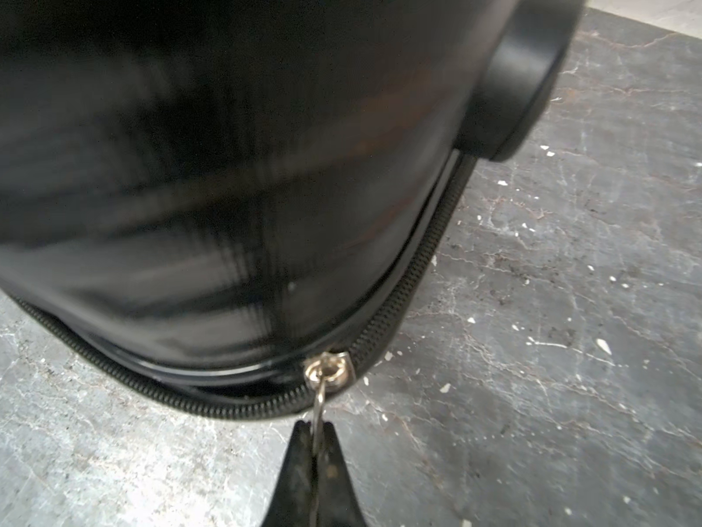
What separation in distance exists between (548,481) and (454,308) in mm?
95

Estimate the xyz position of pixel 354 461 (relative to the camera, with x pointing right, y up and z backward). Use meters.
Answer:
(0.001, -0.103, -0.166)

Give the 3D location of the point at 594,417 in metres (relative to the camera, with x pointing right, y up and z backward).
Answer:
(0.136, -0.081, -0.182)

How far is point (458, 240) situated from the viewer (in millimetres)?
225

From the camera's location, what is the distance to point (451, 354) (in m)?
0.192

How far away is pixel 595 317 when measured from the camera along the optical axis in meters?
0.206

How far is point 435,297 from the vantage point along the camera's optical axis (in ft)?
0.678

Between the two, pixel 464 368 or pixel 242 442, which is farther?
pixel 464 368

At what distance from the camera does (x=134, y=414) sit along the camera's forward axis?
6.64 inches

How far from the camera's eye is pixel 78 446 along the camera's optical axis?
0.161 meters

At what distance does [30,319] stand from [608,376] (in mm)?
382

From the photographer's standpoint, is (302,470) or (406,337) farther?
(406,337)

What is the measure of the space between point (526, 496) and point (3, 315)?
35.3cm

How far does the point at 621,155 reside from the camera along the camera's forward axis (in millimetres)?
261

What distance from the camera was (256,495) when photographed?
15.7 cm

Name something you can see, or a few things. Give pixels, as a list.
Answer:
- silver slider (328, 366)
- zipper (394, 310)
- round black stud (508, 91)

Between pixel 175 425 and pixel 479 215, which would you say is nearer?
pixel 175 425

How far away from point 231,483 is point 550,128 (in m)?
0.344
